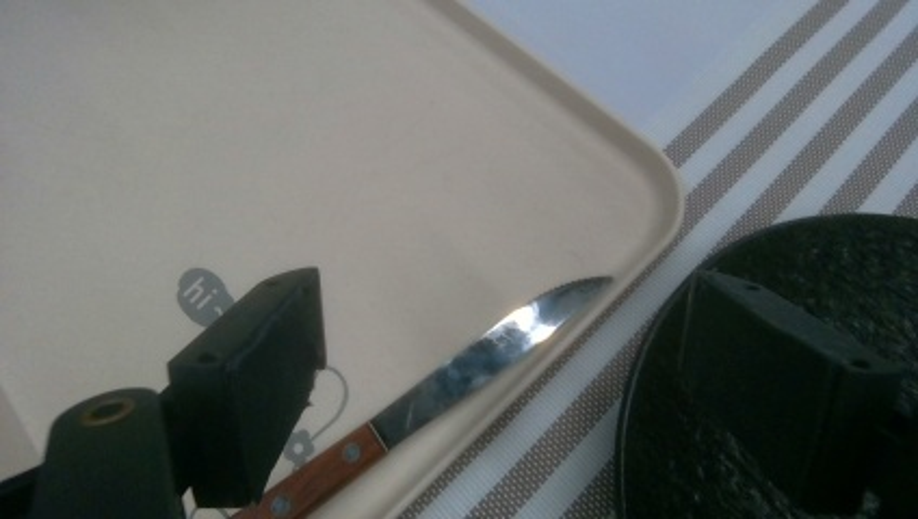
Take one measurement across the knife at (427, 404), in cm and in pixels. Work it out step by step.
Physical size ≈ 1.3 cm
Endpoints: (414, 386), (436, 416)
Apparent size = √((436 - 414)² + (416 - 386)²) = 37 px
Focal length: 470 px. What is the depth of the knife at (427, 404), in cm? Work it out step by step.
Distance from the camera = focal length × physical size / apparent size = 470 × 1.3 / 37 = 16.5 cm
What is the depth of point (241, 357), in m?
0.07
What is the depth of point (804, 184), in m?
0.21
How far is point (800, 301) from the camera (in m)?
0.17
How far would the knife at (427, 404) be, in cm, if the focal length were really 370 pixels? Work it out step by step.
Distance from the camera = focal length × physical size / apparent size = 370 × 1.3 / 37 = 13.0 cm
